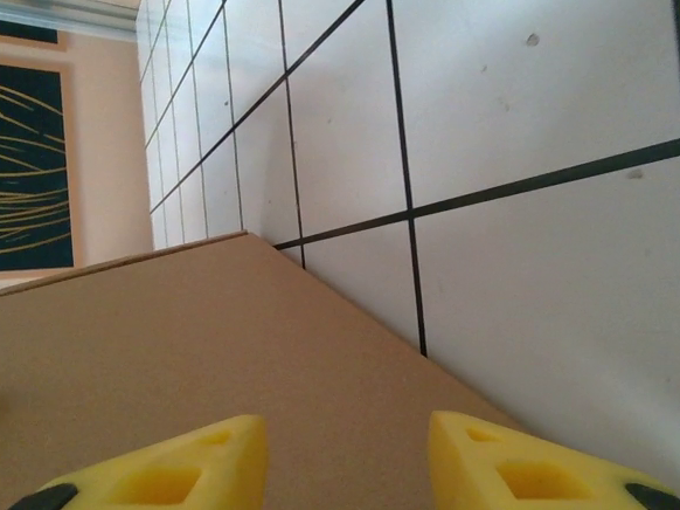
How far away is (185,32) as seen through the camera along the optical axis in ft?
1.538

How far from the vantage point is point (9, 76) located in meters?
0.687

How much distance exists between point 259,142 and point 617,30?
239 millimetres

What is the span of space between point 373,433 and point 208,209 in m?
0.342

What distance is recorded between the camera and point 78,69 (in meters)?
0.732

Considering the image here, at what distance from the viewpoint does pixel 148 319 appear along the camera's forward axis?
0.657 feet

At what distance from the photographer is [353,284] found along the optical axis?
227 mm

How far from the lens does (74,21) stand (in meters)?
0.722

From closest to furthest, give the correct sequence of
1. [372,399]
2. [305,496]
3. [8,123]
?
[305,496]
[372,399]
[8,123]

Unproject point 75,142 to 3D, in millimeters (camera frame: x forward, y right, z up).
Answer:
(718, -414, 176)

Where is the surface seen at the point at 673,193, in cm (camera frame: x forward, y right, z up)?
(10.7, 7.7, 1.4)

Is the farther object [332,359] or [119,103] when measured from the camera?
[119,103]

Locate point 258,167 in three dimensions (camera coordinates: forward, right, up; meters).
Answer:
(0.324, -0.057, 0.061)

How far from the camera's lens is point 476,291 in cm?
16.0

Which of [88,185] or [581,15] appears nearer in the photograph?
[581,15]

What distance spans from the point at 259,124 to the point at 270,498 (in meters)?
0.255

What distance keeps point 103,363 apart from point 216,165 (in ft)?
0.859

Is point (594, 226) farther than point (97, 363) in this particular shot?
No

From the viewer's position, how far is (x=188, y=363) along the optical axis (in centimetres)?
17.0

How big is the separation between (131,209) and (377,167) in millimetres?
643

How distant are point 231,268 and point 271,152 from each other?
9.1 cm

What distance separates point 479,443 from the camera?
0.074 meters

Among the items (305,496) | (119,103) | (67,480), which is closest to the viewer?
(67,480)
